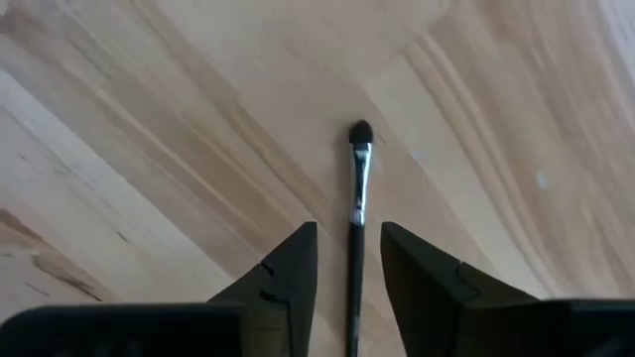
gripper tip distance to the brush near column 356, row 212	0.017 m
